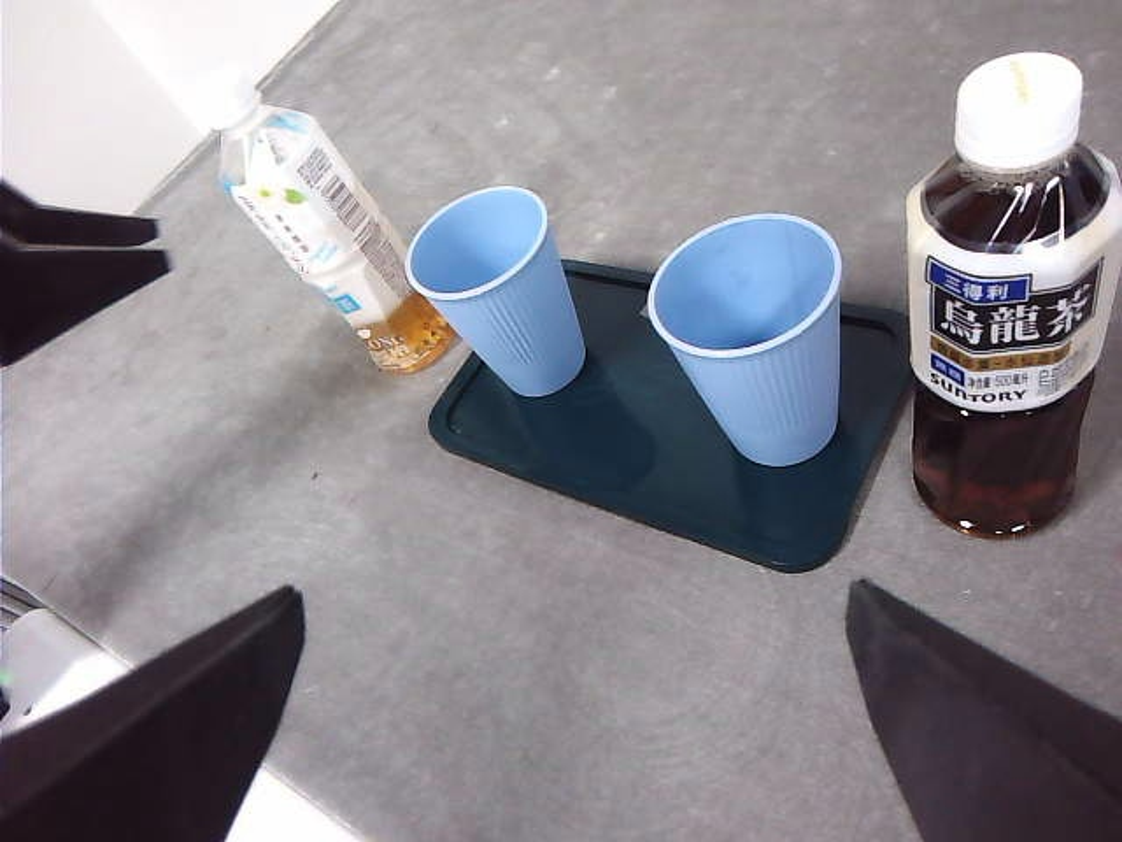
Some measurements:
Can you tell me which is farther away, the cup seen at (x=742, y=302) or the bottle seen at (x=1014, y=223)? cup
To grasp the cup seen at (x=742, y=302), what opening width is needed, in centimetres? 7.6
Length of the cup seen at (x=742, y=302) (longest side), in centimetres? 11.6
